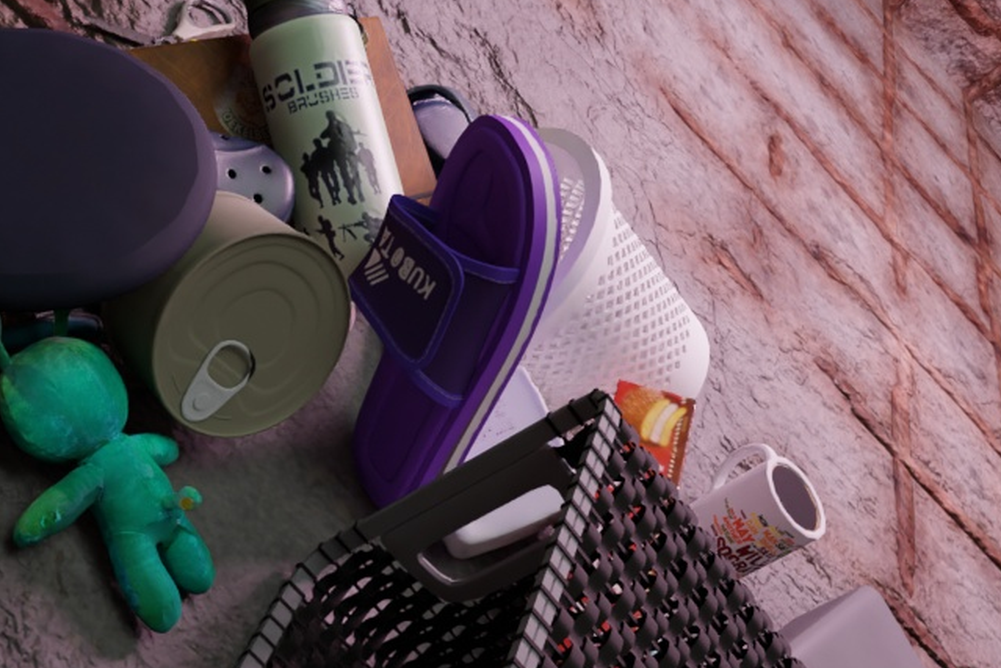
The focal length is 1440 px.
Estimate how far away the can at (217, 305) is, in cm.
83.2
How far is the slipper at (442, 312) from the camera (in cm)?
86.4
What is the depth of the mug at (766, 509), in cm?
120.7
